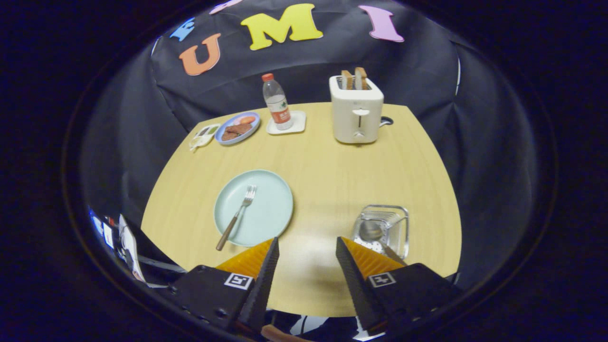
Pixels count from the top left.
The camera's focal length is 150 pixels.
Operator: Can you tell me which is farther away, the pale green plate at (x=266, y=209) or the plastic bottle at (x=277, y=102)?
Robot: The plastic bottle is deeper.
Operator: What distance separates point (x=402, y=203) from the camera (mm)?
Robot: Roughly 293mm from the viewpoint.
Operator: How far is the pale green plate at (x=266, y=209) from the plastic bottle at (x=277, y=102) (mm)?
Robot: Close to 351mm.
Operator: I'm wondering how far point (x=223, y=239) is from point (x=345, y=228). Give it in mm.
Robot: I get 257mm.
Operator: What's the 3D distance point (x=211, y=177) to point (x=351, y=95) (mm)?
Robot: They're about 492mm apart.
Operator: Point (x=351, y=95) vs point (x=323, y=282), which is nearer the lens?
Robot: That's point (x=323, y=282).
Operator: Give me the range from the camera to point (x=388, y=127). Give it in mm.
Robot: It's roughly 444mm from the lens.
